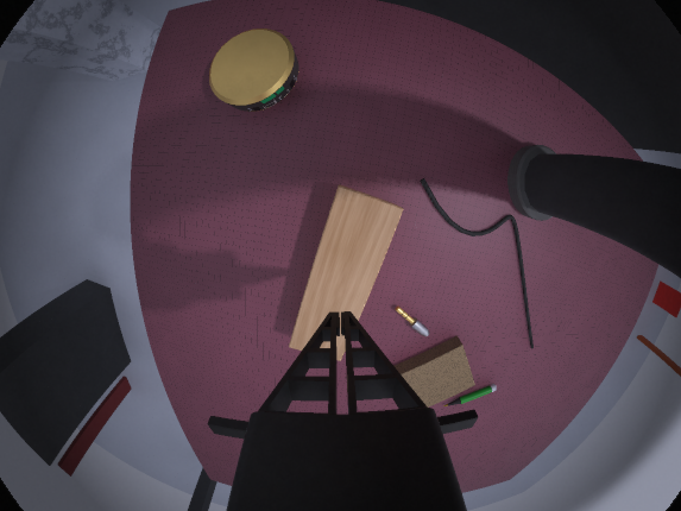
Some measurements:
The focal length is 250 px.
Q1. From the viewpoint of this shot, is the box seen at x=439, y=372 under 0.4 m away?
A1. Yes.

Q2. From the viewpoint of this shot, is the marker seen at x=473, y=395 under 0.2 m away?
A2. No.

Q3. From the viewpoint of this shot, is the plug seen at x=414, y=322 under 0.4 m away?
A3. Yes.

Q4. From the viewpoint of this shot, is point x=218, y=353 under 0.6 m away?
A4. Yes.

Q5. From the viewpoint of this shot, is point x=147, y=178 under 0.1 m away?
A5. No.

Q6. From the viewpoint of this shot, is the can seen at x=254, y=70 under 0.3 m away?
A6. Yes.

